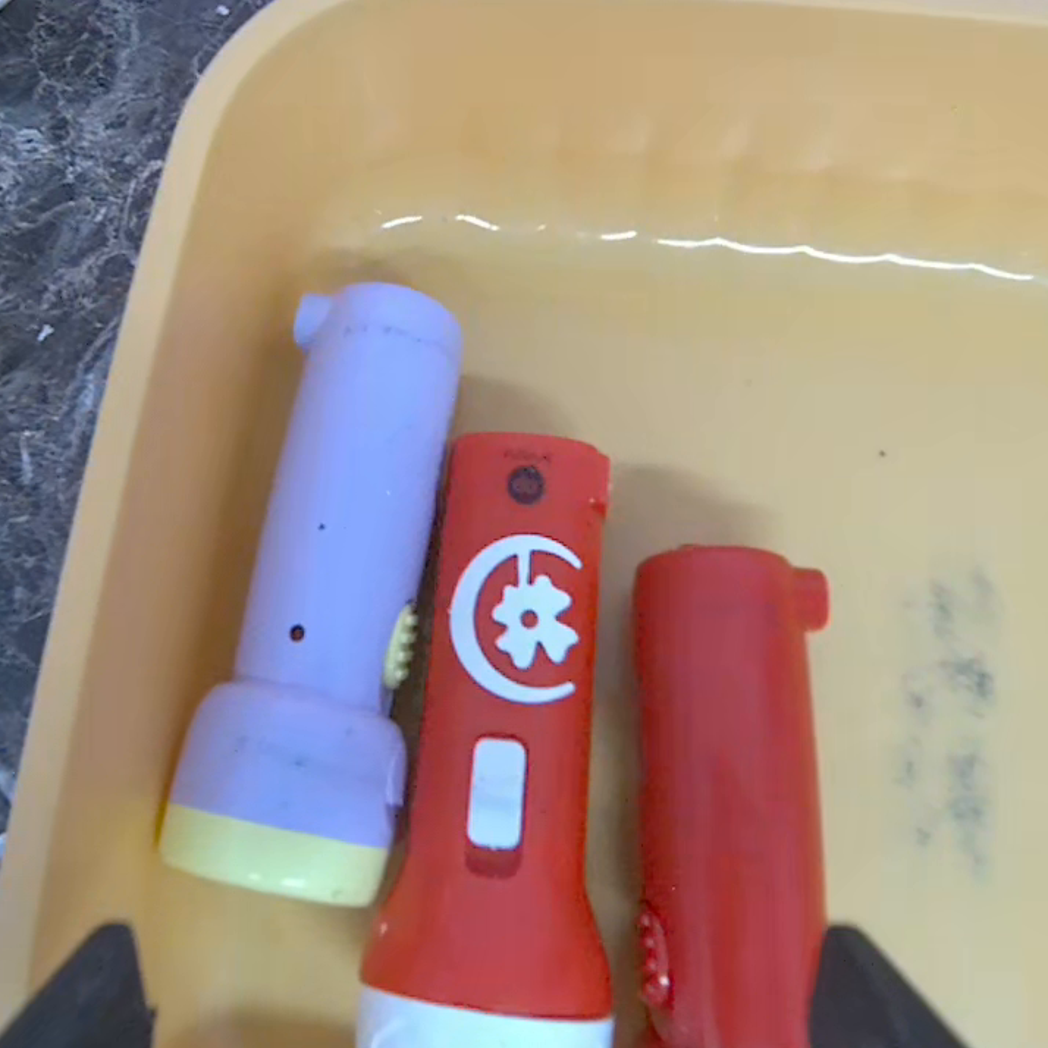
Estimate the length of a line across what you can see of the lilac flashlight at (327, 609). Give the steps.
Actual size: about 11.8 cm
Endpoints: (263, 890), (402, 287)
Apparent size = sqrt((402 - 263)^2 + (890 - 287)^2) = 619 px
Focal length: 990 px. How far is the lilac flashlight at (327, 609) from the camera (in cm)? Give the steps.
Distance = focal length * actual size / apparent size = 990 * 11.8 / 619 = 18.9 cm
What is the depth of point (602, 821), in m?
0.220
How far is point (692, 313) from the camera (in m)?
0.255
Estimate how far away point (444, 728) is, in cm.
19.5
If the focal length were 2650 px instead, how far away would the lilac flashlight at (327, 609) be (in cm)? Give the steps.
Distance = focal length * actual size / apparent size = 2650 * 11.8 / 619 = 50.5 cm
